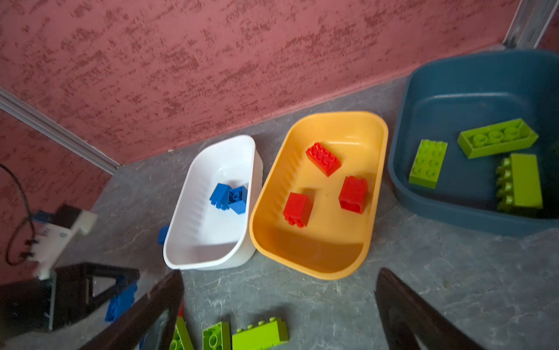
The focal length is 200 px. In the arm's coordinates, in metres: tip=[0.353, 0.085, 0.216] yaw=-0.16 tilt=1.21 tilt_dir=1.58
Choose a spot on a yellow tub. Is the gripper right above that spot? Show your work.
Yellow tub: at (325, 249)
Where the gripper would land: (344, 322)
Offset right in the picture ≈ -0.008 m
Offset up in the picture ≈ 0.081 m
Picture right, in the arm's axes = (cos(yaw), sin(yaw)) = (cos(-0.16), sin(-0.16)) = (0.987, -0.159)
Picture up, in the arm's axes = (-sin(yaw), cos(yaw)) = (0.159, 0.987)
Move = offset right * picture right + offset up * picture up = -0.008 * (0.987, -0.159) + 0.081 * (0.159, 0.987) = (0.005, 0.081) m
New position = tip + move = (0.353, 0.085) + (0.005, 0.081) = (0.358, 0.166) m
Distance to move = sqrt(0.005^2 + 0.081^2) = 0.081 m
Lined up (within 0.02 m)? 0.081 >= 0.02, so no
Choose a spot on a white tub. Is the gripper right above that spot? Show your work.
White tub: at (208, 242)
Where the gripper would land: (344, 322)
Offset right in the picture ≈ -0.227 m
Offset up in the picture ≈ 0.126 m
Picture right, in the arm's axes = (cos(yaw), sin(yaw)) = (cos(-0.16), sin(-0.16)) = (0.987, -0.159)
Picture up, in the arm's axes = (-sin(yaw), cos(yaw)) = (0.159, 0.987)
Move = offset right * picture right + offset up * picture up = -0.227 * (0.987, -0.159) + 0.126 * (0.159, 0.987) = (-0.204, 0.160) m
New position = tip + move = (0.353, 0.085) + (-0.204, 0.160) = (0.149, 0.245) m
Distance to move = sqrt((-0.204)^2 + 0.160^2) = 0.259 m
Lined up (within 0.02 m)? 0.259 >= 0.02, so no
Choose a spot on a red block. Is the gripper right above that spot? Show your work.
Red block: at (319, 155)
Where the gripper would land: (344, 322)
Offset right in the picture ≈ 0.013 m (measured in the arm's xy plane; from this camera angle, the point appears left of the landing spot)
Offset up in the picture ≈ 0.232 m
Picture right, in the arm's axes = (cos(yaw), sin(yaw)) = (cos(-0.16), sin(-0.16)) = (0.987, -0.159)
Picture up, in the arm's axes = (-sin(yaw), cos(yaw)) = (0.159, 0.987)
Move = offset right * picture right + offset up * picture up = 0.013 * (0.987, -0.159) + 0.232 * (0.159, 0.987) = (0.050, 0.227) m
New position = tip + move = (0.353, 0.085) + (0.050, 0.227) = (0.403, 0.312) m
Distance to move = sqrt(0.050^2 + 0.227^2) = 0.232 m
Lined up (within 0.02 m)? 0.232 >= 0.02, so no
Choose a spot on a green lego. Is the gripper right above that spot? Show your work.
Green lego: at (507, 136)
Where the gripper would land: (344, 322)
Offset right in the picture ≈ 0.249 m
Offset up in the picture ≈ 0.168 m
Picture right, in the arm's axes = (cos(yaw), sin(yaw)) = (cos(-0.16), sin(-0.16)) = (0.987, -0.159)
Picture up, in the arm's axes = (-sin(yaw), cos(yaw)) = (0.159, 0.987)
Move = offset right * picture right + offset up * picture up = 0.249 * (0.987, -0.159) + 0.168 * (0.159, 0.987) = (0.272, 0.126) m
New position = tip + move = (0.353, 0.085) + (0.272, 0.126) = (0.625, 0.211) m
Distance to move = sqrt(0.272^2 + 0.126^2) = 0.300 m
Lined up (within 0.02 m)? 0.300 >= 0.02, so no
